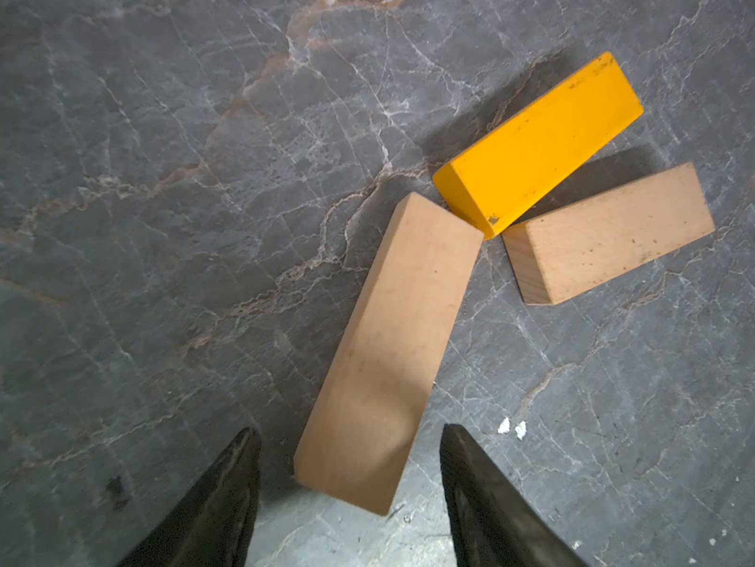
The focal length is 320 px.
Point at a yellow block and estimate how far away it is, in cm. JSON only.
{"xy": [496, 180], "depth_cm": 11.1}
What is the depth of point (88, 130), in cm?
9.8
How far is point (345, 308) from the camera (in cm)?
10.9
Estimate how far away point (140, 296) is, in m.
0.10
